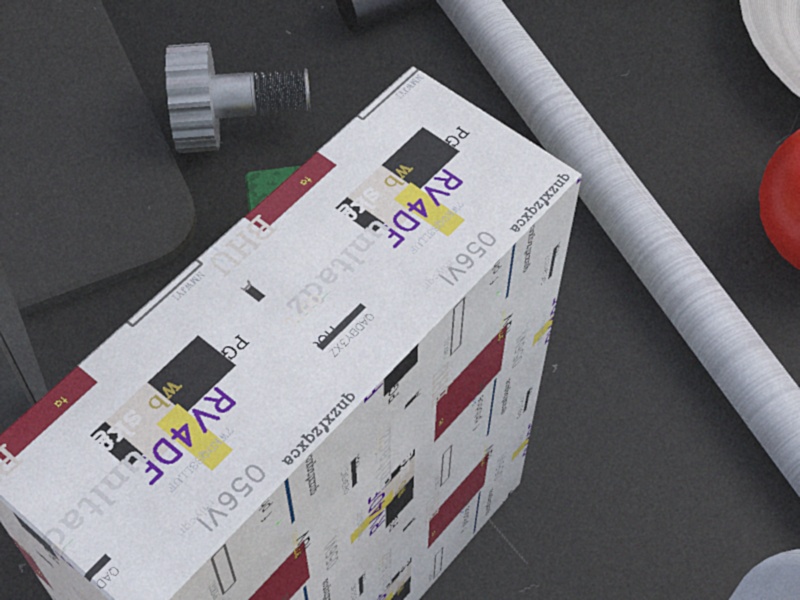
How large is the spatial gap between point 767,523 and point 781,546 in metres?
0.010

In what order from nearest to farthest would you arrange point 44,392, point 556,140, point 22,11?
point 44,392, point 556,140, point 22,11

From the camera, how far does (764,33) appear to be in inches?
24.29

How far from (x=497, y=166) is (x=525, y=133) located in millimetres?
269

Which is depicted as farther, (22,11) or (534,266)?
(22,11)

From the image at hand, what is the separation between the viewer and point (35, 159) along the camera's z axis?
58.7 cm

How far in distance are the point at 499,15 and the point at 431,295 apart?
0.321 metres

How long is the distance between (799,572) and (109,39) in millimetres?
421

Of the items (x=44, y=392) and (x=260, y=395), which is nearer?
(x=260, y=395)

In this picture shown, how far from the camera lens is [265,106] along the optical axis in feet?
1.917

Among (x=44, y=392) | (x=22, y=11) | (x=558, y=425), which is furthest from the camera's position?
(x=22, y=11)

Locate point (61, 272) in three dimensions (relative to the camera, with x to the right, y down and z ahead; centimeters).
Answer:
(-14.4, -1.2, 55.5)

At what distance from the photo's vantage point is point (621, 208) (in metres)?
0.557

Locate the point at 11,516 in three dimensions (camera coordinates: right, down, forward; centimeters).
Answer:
(-9.0, 5.0, 30.3)

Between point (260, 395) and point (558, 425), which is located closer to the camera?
point (260, 395)

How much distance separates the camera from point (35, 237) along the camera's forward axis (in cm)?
56.5

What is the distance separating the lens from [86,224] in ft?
1.865

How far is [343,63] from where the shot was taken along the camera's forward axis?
63.1cm

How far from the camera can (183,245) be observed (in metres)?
0.569

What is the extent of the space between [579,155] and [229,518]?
0.324 m

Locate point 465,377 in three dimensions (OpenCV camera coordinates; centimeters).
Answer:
(1.8, 2.2, 36.8)

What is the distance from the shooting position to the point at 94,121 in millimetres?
599

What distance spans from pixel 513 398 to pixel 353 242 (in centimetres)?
11.6
